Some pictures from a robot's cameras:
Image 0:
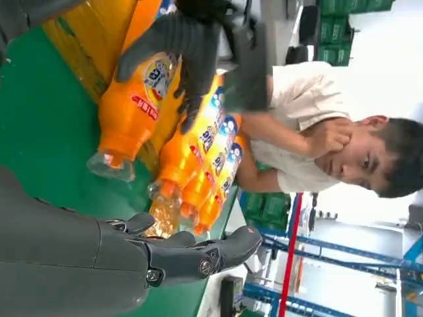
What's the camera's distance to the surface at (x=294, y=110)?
74.6cm
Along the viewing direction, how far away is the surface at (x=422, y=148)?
59.9cm
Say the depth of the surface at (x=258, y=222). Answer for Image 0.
268.3cm
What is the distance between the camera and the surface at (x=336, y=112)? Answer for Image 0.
71.6cm
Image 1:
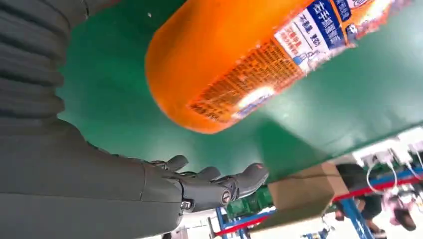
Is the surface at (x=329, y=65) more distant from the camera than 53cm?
No
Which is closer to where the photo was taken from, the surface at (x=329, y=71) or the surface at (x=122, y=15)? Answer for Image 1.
The surface at (x=122, y=15)
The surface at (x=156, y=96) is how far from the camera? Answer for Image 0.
39.4cm
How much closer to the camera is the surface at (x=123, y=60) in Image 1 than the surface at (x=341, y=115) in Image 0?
54.1cm
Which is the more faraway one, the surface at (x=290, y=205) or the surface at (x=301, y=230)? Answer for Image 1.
The surface at (x=290, y=205)
